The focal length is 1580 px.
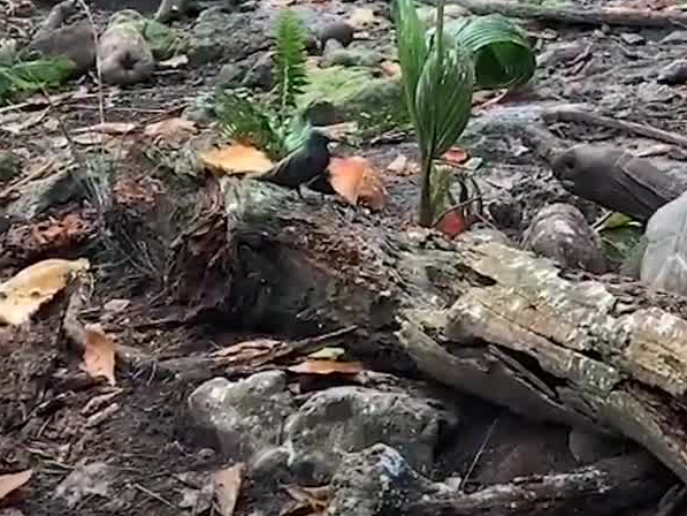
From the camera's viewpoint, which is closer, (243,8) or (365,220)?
(365,220)

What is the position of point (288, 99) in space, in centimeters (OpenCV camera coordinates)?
(-15, -42, 421)

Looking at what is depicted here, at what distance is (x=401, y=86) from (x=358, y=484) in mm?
2114

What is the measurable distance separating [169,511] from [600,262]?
992 mm

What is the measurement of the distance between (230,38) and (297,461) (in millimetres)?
2763

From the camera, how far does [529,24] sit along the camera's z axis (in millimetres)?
5023

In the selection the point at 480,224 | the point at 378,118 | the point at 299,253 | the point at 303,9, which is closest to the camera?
the point at 299,253

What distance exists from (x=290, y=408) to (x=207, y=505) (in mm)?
218

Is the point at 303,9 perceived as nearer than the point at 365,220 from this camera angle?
No

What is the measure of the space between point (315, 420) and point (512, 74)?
2027 millimetres

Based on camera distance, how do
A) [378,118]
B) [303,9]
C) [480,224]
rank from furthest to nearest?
[303,9] → [378,118] → [480,224]

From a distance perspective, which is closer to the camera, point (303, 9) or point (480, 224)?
point (480, 224)

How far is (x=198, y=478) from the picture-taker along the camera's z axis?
255 centimetres

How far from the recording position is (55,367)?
9.65ft

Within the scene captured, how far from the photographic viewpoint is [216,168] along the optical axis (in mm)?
3210

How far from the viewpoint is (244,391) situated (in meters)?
2.64

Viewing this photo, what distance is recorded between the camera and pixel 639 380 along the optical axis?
7.14 ft

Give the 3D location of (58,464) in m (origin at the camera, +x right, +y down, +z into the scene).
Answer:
(-0.47, 0.34, 2.65)

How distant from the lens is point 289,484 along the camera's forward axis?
8.05 ft

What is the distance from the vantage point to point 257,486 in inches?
97.4

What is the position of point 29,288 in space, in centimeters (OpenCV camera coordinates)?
(-64, 6, 328)

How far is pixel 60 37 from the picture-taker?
4984 millimetres

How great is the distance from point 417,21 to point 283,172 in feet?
1.50
